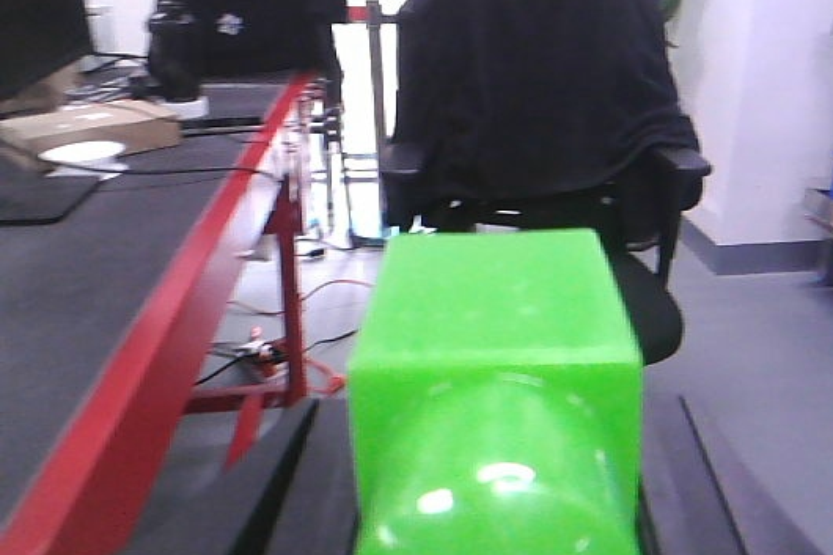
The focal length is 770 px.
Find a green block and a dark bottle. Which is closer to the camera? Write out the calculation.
Green block: pixel (489, 324), depth ~ 9.1 cm
Dark bottle: pixel (172, 49), depth ~ 143.2 cm
Comparison: 9.1 < 143.2
Closer to the camera: green block
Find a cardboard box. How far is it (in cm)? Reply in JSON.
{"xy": [87, 128], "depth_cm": 119.8}
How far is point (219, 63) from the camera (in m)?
1.855
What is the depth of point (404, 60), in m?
1.606
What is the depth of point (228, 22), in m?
1.791
